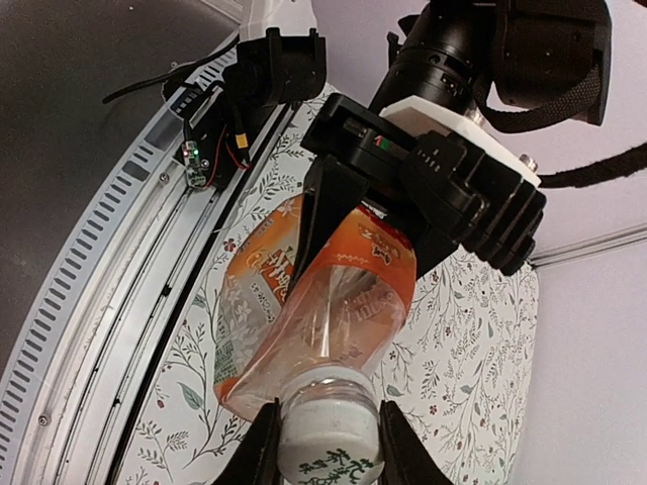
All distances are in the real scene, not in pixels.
dist the point at (277, 189) to the point at (418, 418): 15 in
the point at (555, 300) distance from the point at (341, 446): 33 in
camera range to the point at (341, 446): 3 in
z offset the point at (555, 300) from the point at (308, 357): 23 in
viewer distance to the point at (418, 418): 17 in
the point at (472, 256) depth value: 24 in
